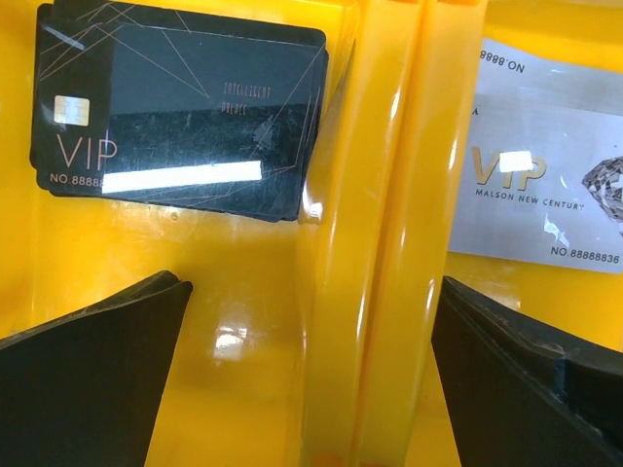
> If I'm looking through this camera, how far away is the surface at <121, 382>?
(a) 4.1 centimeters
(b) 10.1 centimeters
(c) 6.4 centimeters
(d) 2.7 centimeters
b
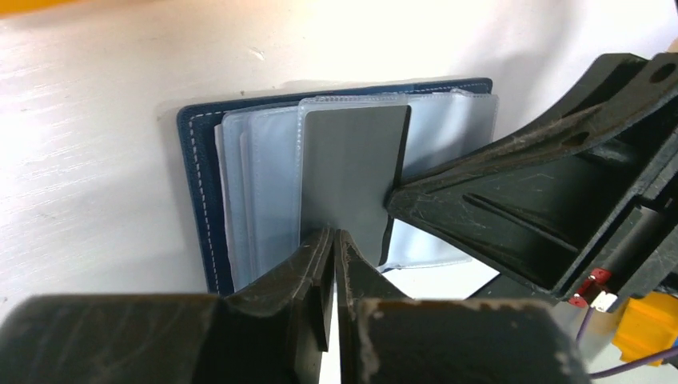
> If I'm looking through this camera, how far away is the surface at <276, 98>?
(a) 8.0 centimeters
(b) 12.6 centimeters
b
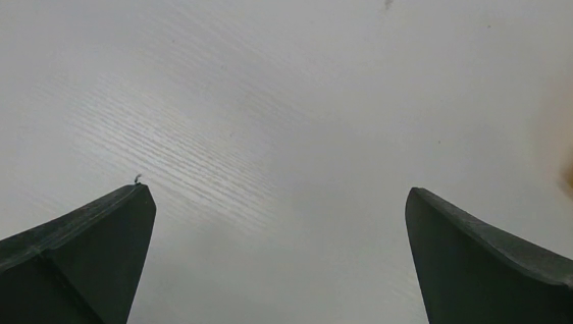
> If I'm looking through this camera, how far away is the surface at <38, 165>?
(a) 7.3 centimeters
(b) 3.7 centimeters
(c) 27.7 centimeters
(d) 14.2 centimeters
c
